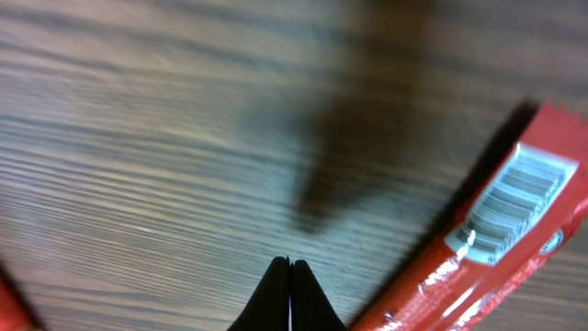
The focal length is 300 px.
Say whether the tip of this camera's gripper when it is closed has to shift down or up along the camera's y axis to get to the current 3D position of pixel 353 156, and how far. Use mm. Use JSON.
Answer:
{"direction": "up", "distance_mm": 37}

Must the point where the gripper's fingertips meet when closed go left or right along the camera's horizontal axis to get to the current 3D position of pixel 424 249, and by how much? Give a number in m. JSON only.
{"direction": "right", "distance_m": 0.043}

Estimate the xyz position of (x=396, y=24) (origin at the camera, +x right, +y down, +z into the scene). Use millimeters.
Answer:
(23, -31, 66)

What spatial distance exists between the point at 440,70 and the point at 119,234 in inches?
5.19

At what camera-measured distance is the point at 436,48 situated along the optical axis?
67mm

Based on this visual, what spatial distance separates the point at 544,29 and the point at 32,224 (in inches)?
7.64

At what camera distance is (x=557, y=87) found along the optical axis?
66 millimetres

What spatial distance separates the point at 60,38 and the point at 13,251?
12.9 centimetres

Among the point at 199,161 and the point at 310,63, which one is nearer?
the point at 310,63

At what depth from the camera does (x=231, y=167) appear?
3.76 inches

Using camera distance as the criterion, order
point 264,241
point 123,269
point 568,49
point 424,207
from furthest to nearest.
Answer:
point 123,269 → point 264,241 → point 424,207 → point 568,49

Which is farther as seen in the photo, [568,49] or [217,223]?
[217,223]

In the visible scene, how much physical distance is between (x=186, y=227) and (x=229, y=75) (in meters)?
0.064

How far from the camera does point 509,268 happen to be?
0.273ft

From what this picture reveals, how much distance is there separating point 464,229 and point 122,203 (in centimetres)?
11.8

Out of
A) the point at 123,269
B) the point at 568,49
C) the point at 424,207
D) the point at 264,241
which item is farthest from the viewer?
the point at 123,269

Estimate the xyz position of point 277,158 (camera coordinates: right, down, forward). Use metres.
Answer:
(-0.004, -0.002, 0.090)

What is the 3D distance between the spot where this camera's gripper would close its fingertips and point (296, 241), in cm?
1.4

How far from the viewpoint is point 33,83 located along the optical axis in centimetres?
9.4

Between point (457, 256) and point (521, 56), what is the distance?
0.054 m

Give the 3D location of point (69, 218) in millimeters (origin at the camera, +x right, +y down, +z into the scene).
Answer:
(-96, 23, 127)

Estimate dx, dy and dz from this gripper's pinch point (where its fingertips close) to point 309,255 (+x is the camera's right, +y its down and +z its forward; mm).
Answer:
(7, -2, 14)

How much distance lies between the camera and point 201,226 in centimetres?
11.3

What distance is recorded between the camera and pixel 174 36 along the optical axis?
7.7 centimetres

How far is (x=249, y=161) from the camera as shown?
0.305 feet

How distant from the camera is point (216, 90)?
0.271 ft

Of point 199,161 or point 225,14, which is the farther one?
point 199,161
